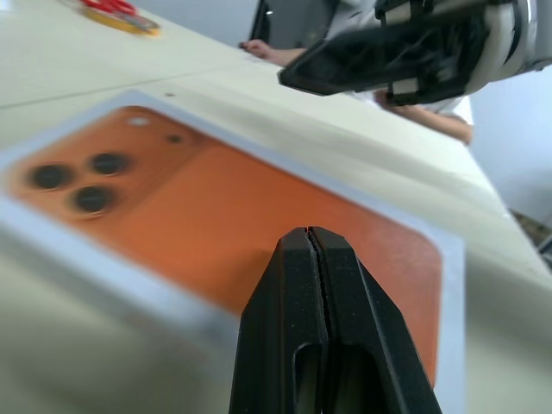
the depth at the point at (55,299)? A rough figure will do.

0.11 m

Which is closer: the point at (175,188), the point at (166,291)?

The point at (166,291)

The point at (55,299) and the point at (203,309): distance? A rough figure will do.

0.06 m

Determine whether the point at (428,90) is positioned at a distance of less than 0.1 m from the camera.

Nope

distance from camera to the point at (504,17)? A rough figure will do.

0.16 m

